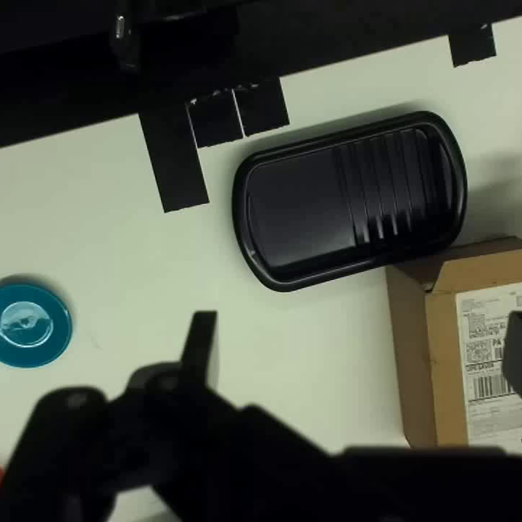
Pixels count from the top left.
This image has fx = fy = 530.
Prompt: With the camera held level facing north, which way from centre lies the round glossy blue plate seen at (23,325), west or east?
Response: west

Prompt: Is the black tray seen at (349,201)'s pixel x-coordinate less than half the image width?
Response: no

